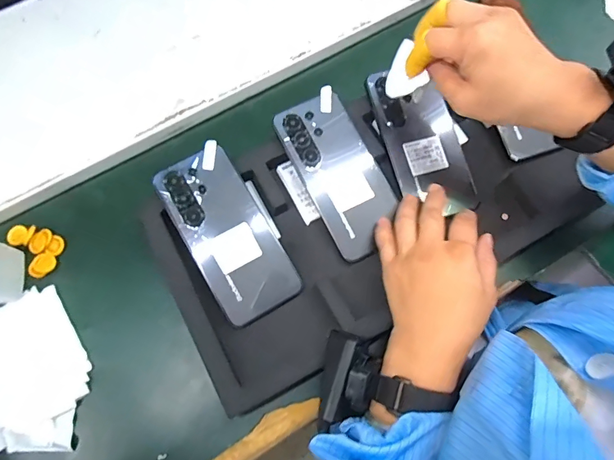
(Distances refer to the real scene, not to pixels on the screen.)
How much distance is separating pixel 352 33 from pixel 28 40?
39.1 centimetres

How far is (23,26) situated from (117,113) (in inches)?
7.41

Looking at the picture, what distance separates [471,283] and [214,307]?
22.3cm

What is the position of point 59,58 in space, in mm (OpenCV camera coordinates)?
(-296, -205, 484)

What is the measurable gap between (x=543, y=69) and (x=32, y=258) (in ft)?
1.598

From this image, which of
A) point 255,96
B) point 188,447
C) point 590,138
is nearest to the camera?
point 590,138

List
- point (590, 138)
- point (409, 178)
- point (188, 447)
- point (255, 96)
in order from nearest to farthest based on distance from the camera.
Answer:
point (590, 138) < point (188, 447) < point (409, 178) < point (255, 96)

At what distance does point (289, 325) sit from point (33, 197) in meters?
0.297

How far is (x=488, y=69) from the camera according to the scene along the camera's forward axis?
0.986ft

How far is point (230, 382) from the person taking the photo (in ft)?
1.154

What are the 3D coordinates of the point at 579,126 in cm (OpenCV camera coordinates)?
(20.7, -7.9, 30.8)

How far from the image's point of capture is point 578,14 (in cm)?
53.1

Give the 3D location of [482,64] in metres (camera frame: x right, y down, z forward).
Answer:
(0.130, -0.123, 0.300)

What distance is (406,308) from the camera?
32.5 cm

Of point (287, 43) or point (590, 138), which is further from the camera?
point (287, 43)

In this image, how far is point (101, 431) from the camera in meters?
0.369

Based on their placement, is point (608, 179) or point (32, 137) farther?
point (32, 137)

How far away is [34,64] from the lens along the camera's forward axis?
0.483m

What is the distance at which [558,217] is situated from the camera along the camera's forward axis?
0.415 metres

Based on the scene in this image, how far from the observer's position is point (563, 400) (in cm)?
21.3

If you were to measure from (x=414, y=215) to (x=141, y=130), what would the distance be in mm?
300

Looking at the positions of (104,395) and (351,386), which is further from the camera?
(104,395)

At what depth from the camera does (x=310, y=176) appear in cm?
40.6
